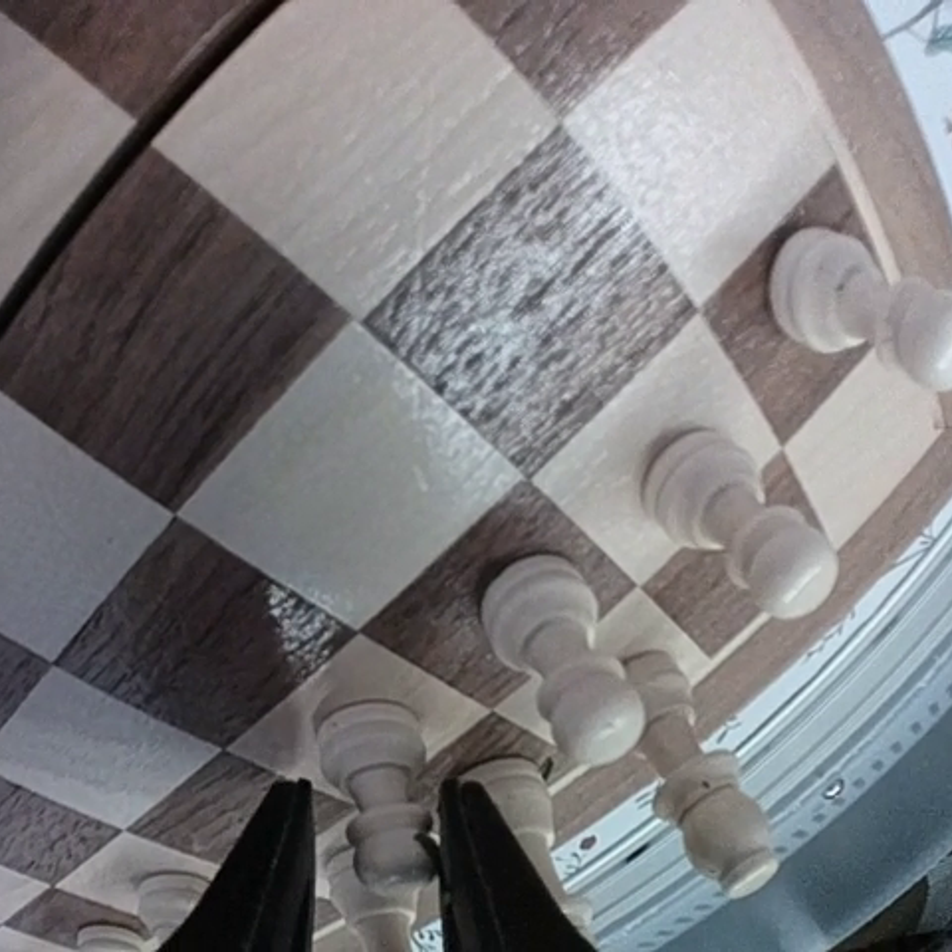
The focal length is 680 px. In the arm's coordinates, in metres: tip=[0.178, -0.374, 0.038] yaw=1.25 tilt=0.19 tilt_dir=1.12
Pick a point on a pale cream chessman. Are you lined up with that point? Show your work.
Pale cream chessman: pixel (705, 490)
Spot straight below the gripper: (377, 808)
Error right in the picture ≈ 0.042 m
Error up in the picture ≈ 0.050 m
Picture right, in the arm's axes = (cos(yaw), sin(yaw)) = (cos(1.25), sin(1.25)) = (0.315, 0.949)
Picture up, in the arm's axes = (-sin(yaw), cos(yaw)) = (-0.949, 0.315)
Move = error right × picture right + error up × picture up = 0.042 × (0.315, 0.949) + 0.050 × (-0.949, 0.315) = (-0.034, 0.056) m
New position = tip + move = (0.178, -0.374) + (-0.034, 0.056) = (0.144, -0.318) m
Length of the move = √((-0.034)² + 0.056²) = 0.066 m
Lined up (within 0.02 m)? 0.066 ≥ 0.02, so no
